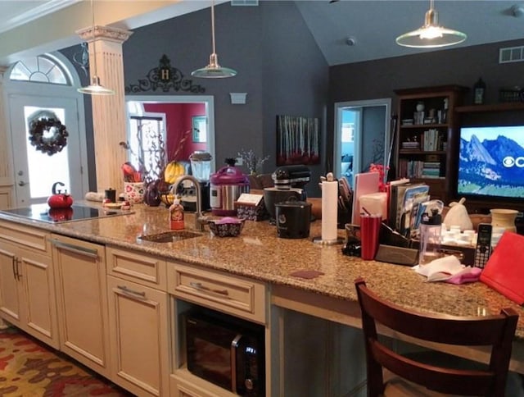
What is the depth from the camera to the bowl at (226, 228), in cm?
223.8
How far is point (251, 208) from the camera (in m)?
2.666
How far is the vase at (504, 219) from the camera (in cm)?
171.4
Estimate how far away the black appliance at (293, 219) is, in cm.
215.8
